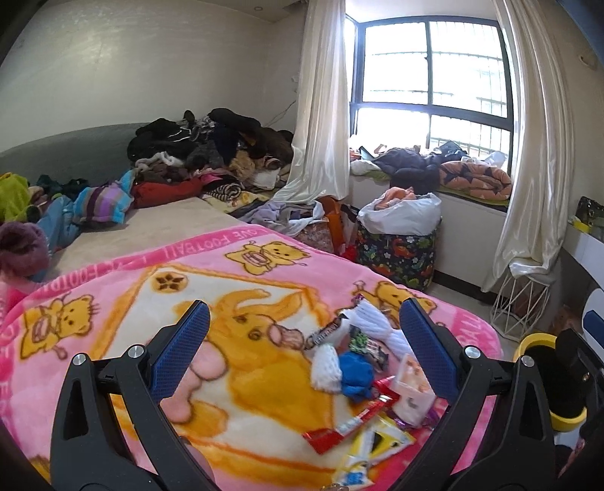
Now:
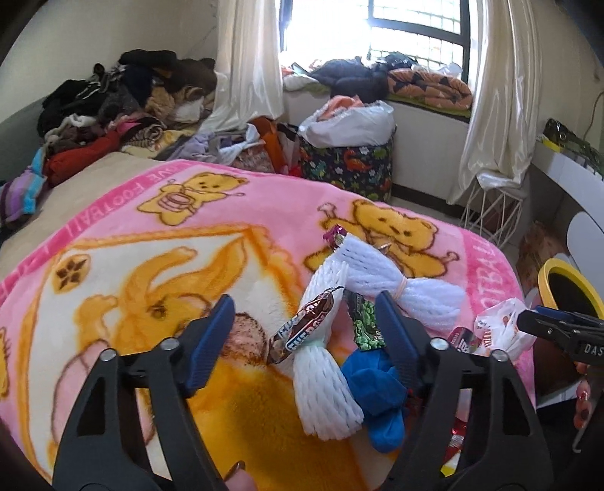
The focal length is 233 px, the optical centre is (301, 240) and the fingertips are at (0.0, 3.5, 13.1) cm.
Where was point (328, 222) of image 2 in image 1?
[357, 292]
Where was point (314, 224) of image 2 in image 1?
[347, 292]
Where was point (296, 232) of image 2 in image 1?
[335, 295]
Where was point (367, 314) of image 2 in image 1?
[360, 339]
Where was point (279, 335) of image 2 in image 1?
[311, 335]
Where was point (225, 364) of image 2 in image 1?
[277, 349]
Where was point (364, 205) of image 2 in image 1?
[386, 285]
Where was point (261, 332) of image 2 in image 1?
[302, 337]
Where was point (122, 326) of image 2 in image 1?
[213, 322]
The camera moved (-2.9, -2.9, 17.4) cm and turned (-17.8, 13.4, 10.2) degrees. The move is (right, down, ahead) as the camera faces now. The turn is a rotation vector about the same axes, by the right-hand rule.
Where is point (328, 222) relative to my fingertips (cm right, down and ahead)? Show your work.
In image 1: (357, 292)
Lens distortion: too large to triangulate
Estimated depth ≈ 31.2 cm
Right of the camera = (x - centre x) * depth / focal length = (328 - 301) * 31.2 / 233 = 3.6 cm
Down from the camera = (y - centre y) * depth / focal length = (222 - 240) * 31.2 / 233 = -2.4 cm
Offset = (right, down, depth) - fingertips = (3.6, -2.4, 31.2) - (0.0, 3.5, 13.1) = (3.6, -5.9, 18.1) cm
Between the fingers? no
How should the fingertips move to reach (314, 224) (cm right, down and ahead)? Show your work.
In image 1: (347, 292)
Lens distortion: too large to triangulate
Estimated depth ≈ 31.4 cm
Right of the camera = (x - centre x) * depth / focal length = (314 - 301) * 31.4 / 233 = 1.8 cm
Down from the camera = (y - centre y) * depth / focal length = (224 - 240) * 31.4 / 233 = -2.2 cm
Offset = (right, down, depth) - fingertips = (1.8, -2.2, 31.4) - (0.0, 3.5, 13.1) = (1.8, -5.7, 18.3) cm
Between the fingers? no
